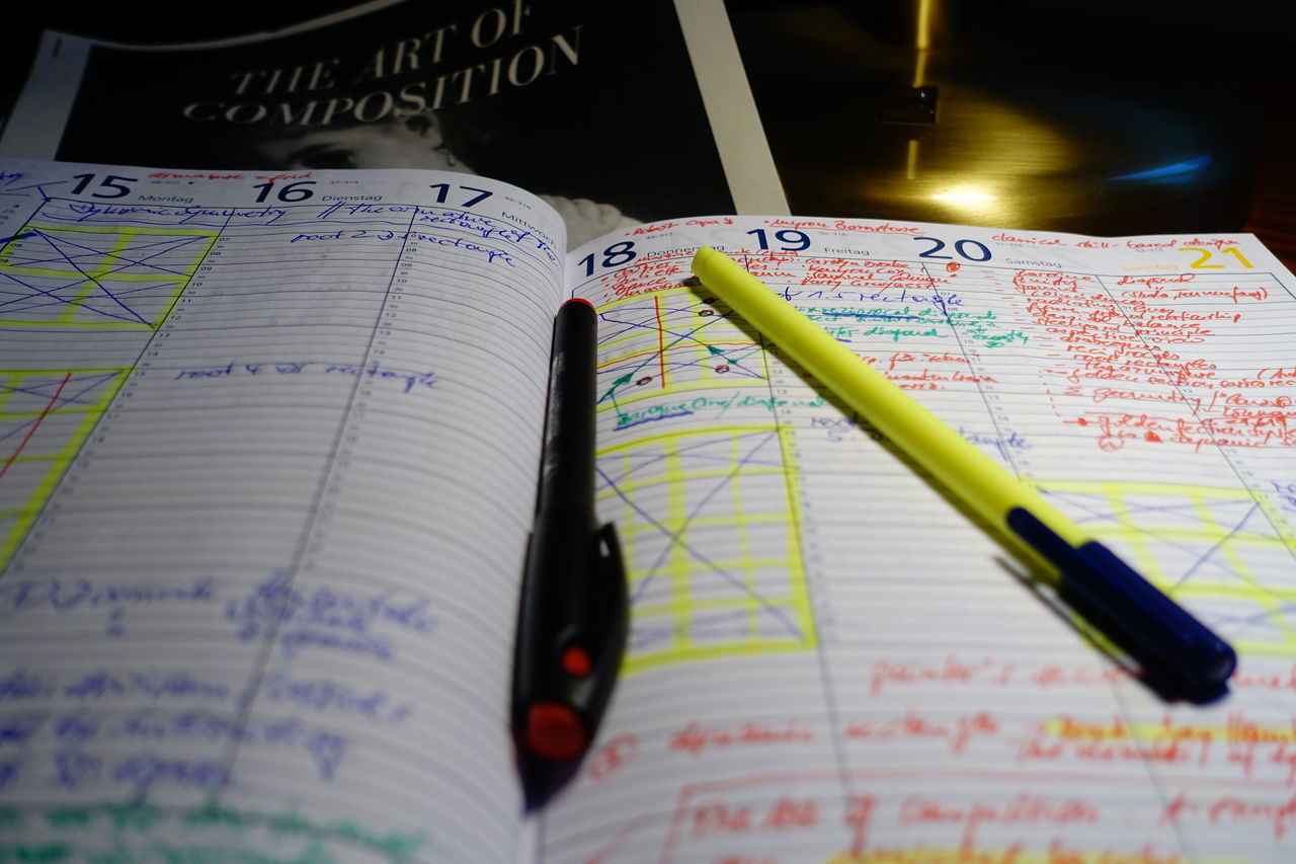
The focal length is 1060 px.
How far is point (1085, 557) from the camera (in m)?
0.18
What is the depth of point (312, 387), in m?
0.21
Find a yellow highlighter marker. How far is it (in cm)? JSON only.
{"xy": [991, 495], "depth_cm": 19.4}
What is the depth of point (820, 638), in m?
0.18
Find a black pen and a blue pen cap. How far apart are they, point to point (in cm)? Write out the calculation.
Black pen: at (567, 580), depth: about 18.3 cm
Blue pen cap: at (1134, 614), depth: about 17.4 cm
Gap across the image: about 9.5 cm
Depth gap = 18.3 - 17.4 = 0.9 cm
Total distance = sqrt(gap across the image^2 + depth gap^2) = sqrt(9.5^2 + 0.9^2) = 9.5 cm
